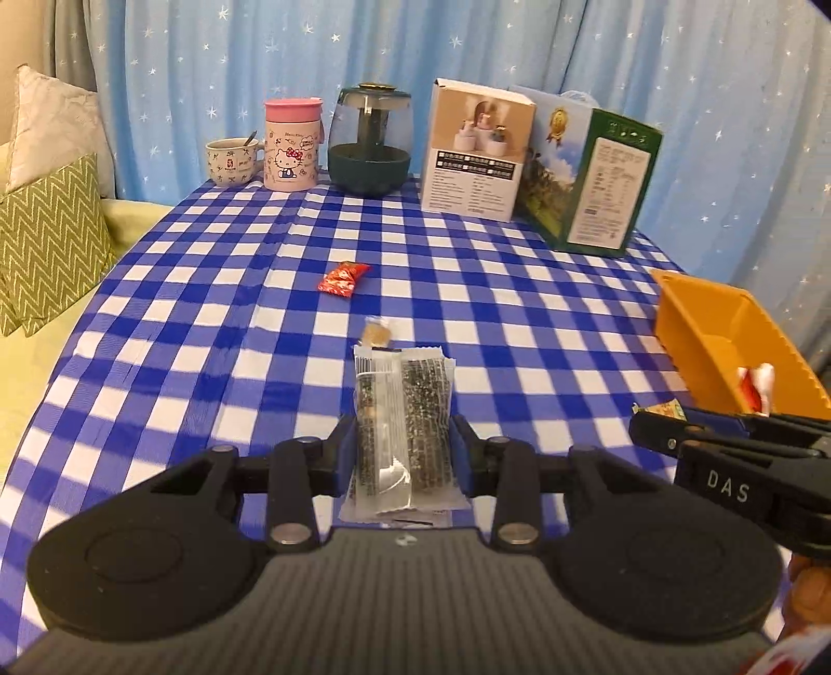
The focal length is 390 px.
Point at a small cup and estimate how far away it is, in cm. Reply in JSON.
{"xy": [232, 162], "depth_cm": 50.7}
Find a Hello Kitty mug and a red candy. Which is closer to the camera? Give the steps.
Hello Kitty mug: pixel (292, 120), depth ≈ 47.9 cm
Red candy: pixel (342, 280), depth ≈ 34.5 cm
Comparison: 34.5 < 47.9
Closer to the camera: red candy
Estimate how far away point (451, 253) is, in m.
0.44
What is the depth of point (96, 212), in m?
0.77
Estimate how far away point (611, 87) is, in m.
0.56
